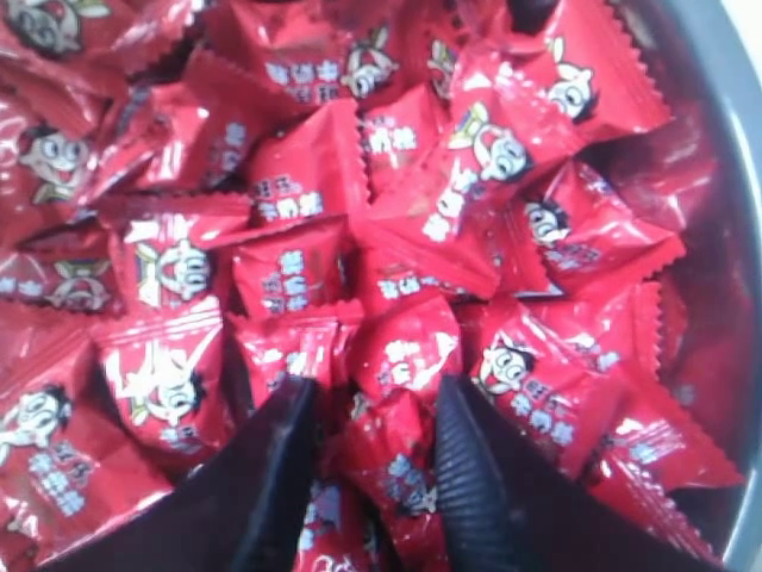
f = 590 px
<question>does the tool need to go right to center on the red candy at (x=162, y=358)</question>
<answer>Nope</answer>
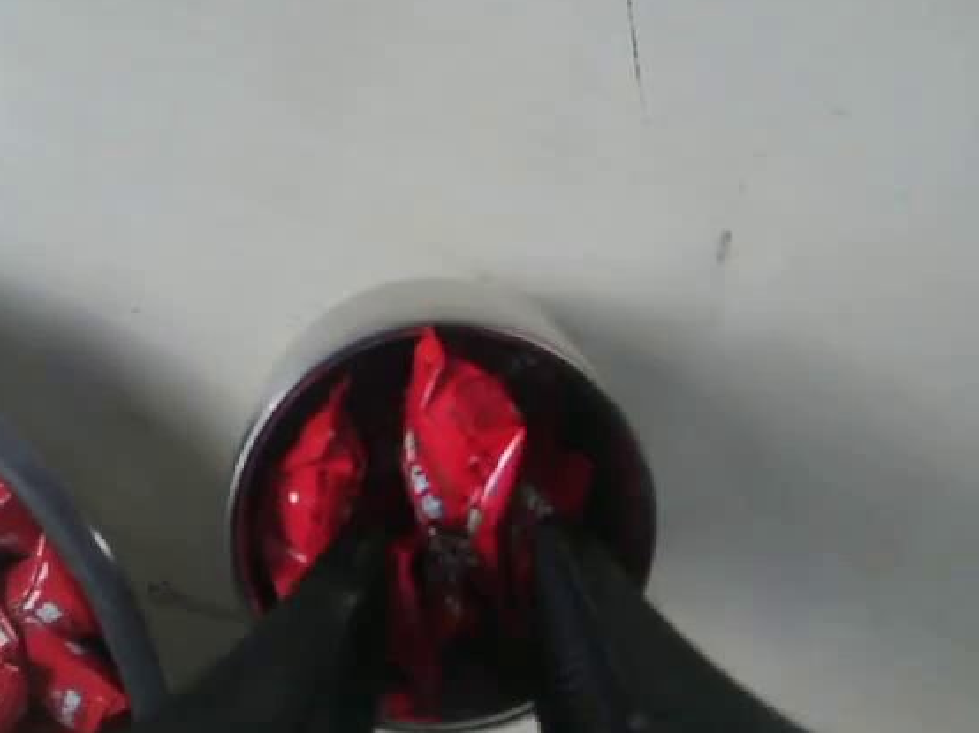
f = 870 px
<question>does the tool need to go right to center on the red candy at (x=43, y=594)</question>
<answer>Nope</answer>
